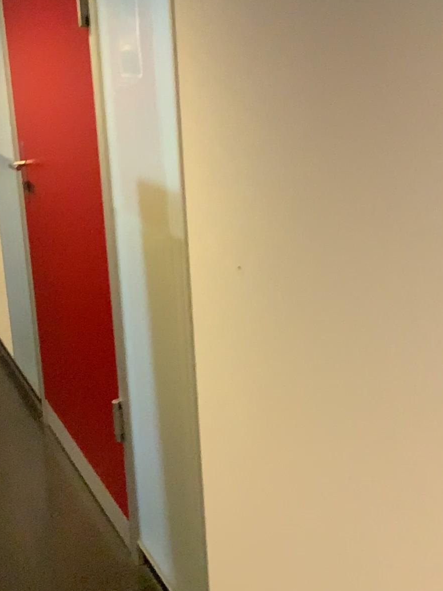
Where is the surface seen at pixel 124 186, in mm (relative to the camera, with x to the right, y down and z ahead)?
(-241, -269, 1953)

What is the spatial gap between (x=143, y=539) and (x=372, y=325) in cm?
149

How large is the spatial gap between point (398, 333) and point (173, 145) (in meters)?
0.76

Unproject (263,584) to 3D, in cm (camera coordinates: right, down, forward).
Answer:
(8, 55, 161)

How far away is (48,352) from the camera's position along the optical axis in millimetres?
2912

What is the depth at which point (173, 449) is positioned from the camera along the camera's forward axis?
198 cm

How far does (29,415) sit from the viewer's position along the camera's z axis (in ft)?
10.6

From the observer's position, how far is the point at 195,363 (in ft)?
5.71

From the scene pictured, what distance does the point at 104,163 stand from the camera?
2.06 metres

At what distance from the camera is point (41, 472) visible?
2.80 m

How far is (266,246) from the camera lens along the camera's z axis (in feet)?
4.40

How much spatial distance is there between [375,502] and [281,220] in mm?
439

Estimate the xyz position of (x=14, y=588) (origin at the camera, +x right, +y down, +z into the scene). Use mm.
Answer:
(-566, 798, 2239)

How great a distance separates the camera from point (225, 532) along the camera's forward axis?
68.6 inches

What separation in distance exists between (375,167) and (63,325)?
1844 millimetres

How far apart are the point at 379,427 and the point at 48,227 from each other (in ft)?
6.01

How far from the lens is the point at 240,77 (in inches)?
51.5
